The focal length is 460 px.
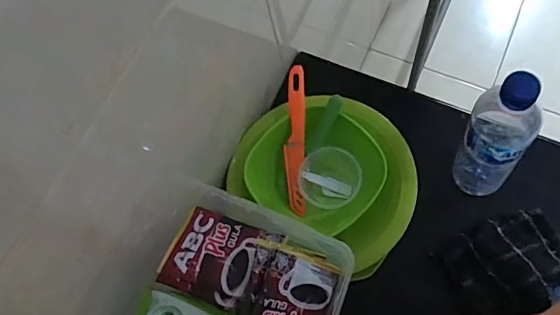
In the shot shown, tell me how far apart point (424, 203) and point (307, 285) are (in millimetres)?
307

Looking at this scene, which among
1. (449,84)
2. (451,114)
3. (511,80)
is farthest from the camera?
(449,84)

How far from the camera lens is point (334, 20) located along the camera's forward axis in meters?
1.19

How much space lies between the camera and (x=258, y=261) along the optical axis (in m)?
0.41

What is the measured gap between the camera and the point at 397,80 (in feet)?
3.91

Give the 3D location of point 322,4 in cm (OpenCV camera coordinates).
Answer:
(11.4, -39.3, 119.2)

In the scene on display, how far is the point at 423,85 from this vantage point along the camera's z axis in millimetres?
1158

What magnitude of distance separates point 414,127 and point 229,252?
34.2cm

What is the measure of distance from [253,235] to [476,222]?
0.34 meters

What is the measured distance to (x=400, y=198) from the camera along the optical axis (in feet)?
1.83

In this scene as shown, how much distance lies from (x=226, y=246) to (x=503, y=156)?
286mm

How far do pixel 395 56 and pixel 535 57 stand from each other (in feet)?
1.36

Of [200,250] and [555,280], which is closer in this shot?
[200,250]

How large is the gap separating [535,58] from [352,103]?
36.14 inches

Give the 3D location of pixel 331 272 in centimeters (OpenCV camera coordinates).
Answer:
(5.0, 11.0, 42.9)

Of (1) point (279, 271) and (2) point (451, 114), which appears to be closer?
(1) point (279, 271)

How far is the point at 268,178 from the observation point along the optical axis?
1.860 feet

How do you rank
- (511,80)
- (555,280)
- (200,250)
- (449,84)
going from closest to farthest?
(511,80), (200,250), (555,280), (449,84)

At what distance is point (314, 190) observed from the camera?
56.4cm

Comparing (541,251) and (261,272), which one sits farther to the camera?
(541,251)

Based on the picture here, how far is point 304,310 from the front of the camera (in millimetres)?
408

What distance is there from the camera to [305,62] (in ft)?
2.22

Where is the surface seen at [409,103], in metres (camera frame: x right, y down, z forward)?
(0.183, -0.076, 0.634)
